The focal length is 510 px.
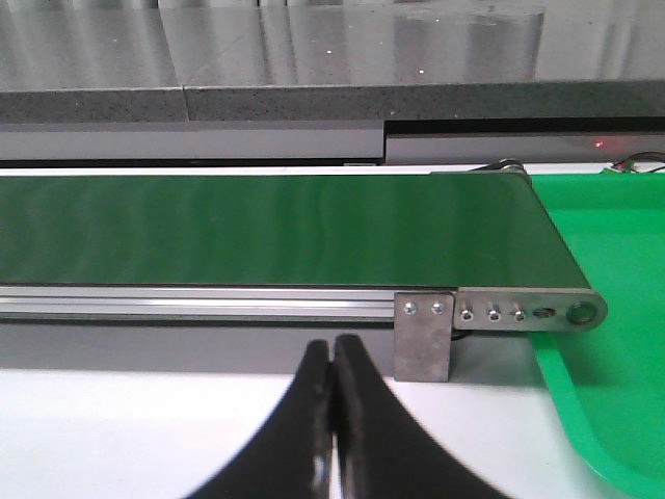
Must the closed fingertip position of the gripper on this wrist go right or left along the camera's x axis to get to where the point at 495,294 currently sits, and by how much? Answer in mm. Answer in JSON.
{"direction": "right", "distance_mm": 88}

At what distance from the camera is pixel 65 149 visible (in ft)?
2.035

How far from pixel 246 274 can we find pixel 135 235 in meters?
0.096

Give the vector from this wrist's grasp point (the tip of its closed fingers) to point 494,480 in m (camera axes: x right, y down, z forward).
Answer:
(0.082, 0.093, 0.148)

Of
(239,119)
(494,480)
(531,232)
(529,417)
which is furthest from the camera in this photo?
(239,119)

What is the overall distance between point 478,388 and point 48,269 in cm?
27.5

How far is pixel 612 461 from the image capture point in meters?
0.237

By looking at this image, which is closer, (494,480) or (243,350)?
(494,480)

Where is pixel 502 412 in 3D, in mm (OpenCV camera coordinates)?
(101, 102, 301)

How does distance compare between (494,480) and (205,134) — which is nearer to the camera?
(494,480)

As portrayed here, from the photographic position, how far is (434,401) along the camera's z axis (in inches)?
12.18

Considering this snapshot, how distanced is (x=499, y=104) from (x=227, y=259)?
0.367 meters

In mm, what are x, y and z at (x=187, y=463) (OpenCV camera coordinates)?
(-77, 122, 280)

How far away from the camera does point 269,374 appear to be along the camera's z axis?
1.091 ft

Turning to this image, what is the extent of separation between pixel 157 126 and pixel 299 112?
16.9 centimetres

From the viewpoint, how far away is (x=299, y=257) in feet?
1.047

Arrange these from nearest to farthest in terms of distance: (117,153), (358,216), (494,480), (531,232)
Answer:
(494,480)
(531,232)
(358,216)
(117,153)

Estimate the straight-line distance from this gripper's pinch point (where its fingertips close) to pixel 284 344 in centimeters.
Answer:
24.5

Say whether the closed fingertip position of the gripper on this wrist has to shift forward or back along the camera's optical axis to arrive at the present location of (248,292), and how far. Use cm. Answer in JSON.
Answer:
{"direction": "forward", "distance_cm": 18.2}

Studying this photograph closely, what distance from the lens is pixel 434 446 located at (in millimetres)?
72

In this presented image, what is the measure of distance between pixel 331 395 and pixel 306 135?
0.530m

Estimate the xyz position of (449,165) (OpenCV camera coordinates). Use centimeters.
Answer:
(14.2, -8.4, 60.3)

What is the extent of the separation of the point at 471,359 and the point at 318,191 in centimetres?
16.4

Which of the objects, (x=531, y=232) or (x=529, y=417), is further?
(x=531, y=232)

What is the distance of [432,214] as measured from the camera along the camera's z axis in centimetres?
35.8

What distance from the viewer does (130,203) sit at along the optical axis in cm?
38.8

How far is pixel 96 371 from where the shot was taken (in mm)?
340
